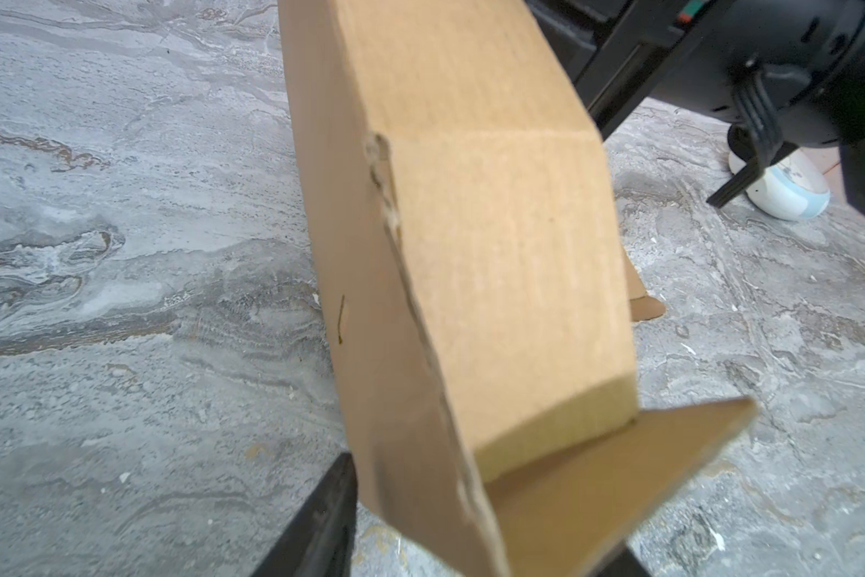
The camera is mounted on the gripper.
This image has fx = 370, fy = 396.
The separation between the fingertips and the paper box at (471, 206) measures 6.9 centimetres.
